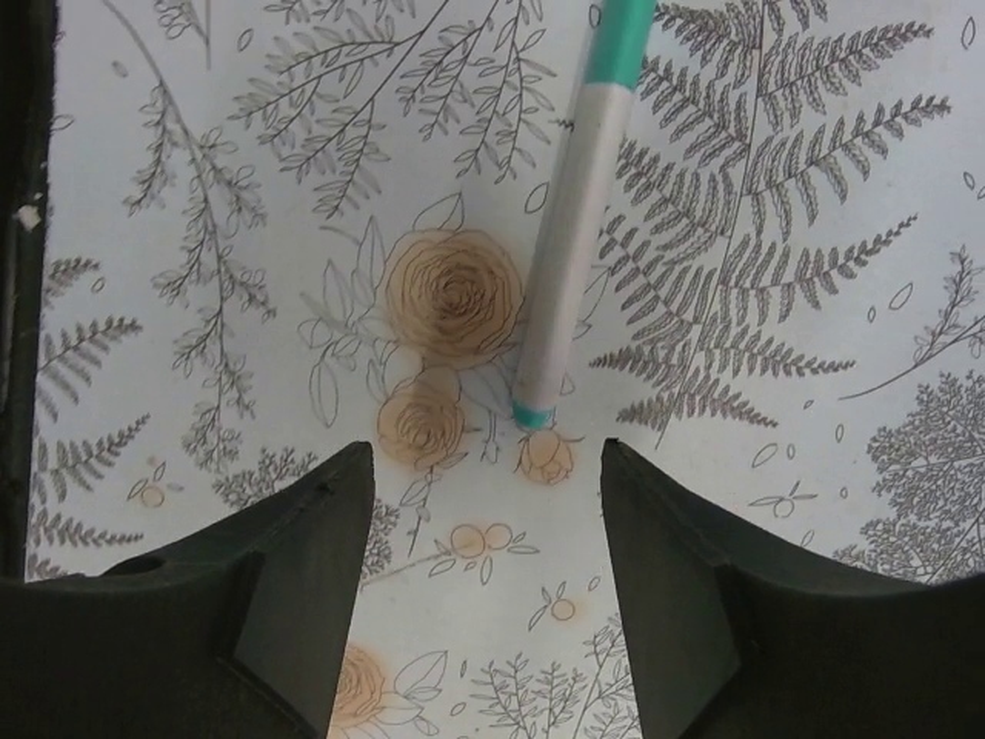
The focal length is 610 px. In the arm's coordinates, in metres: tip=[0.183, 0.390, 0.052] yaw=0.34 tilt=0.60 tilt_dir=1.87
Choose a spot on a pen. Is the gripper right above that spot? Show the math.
Pen: pixel (587, 176)
Spot straight below the gripper: (486, 408)
Offset right in the picture ≈ 0.027 m
Offset up in the picture ≈ 0.066 m
Picture right, in the arm's axes = (cos(yaw), sin(yaw)) = (cos(0.34), sin(0.34)) = (0.943, 0.333)
Picture up, in the arm's axes = (-sin(yaw), cos(yaw)) = (-0.333, 0.943)
Move = offset right × picture right + offset up × picture up = 0.027 × (0.943, 0.333) + 0.066 × (-0.333, 0.943) = (0.003, 0.071) m
New position = tip + move = (0.183, 0.390) + (0.003, 0.071) = (0.186, 0.461) m
Distance to move = √(0.003² + 0.071²) = 0.071 m
Lined up (within 0.02 m)? 0.071 ≥ 0.02, so no
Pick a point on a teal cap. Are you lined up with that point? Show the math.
Teal cap: pixel (621, 34)
Spot straight below the gripper: (486, 408)
Offset right in the picture ≈ 0.033 m
Offset up in the picture ≈ 0.099 m
Picture right, in the arm's axes = (cos(yaw), sin(yaw)) = (cos(0.34), sin(0.34)) = (0.943, 0.333)
Picture up, in the arm's axes = (-sin(yaw), cos(yaw)) = (-0.333, 0.943)
Move = offset right × picture right + offset up × picture up = 0.033 × (0.943, 0.333) + 0.099 × (-0.333, 0.943) = (-0.002, 0.104) m
New position = tip + move = (0.183, 0.390) + (-0.002, 0.104) = (0.181, 0.494) m
Distance to move = √((-0.002)² + 0.104²) = 0.104 m
Lined up (within 0.02 m)? 0.104 ≥ 0.02, so no
